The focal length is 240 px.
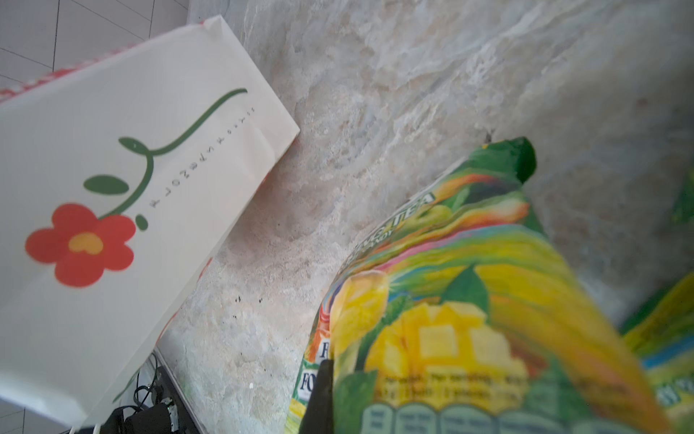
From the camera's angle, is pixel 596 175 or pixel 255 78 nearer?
pixel 596 175

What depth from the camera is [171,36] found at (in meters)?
0.170

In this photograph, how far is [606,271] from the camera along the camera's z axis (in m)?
0.127

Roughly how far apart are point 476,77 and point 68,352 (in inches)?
10.74

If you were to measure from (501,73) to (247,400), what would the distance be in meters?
0.400

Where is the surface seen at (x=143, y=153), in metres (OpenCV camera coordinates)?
(-0.113, -0.045, 0.144)

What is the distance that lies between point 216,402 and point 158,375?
0.661 ft

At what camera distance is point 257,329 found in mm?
306

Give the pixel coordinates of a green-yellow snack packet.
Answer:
[450,300]

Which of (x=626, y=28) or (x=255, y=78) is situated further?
(x=255, y=78)

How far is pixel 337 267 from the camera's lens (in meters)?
0.234

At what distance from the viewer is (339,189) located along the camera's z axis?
236 millimetres

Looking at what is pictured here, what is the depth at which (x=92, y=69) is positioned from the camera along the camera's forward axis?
135 millimetres

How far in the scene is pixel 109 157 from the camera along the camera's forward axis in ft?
0.434

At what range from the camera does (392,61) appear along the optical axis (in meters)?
0.207

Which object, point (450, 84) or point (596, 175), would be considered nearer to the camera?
point (596, 175)

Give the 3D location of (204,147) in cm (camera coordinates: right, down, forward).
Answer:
(-9.1, -5.7, 17.2)

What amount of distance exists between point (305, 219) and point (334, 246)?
47 mm
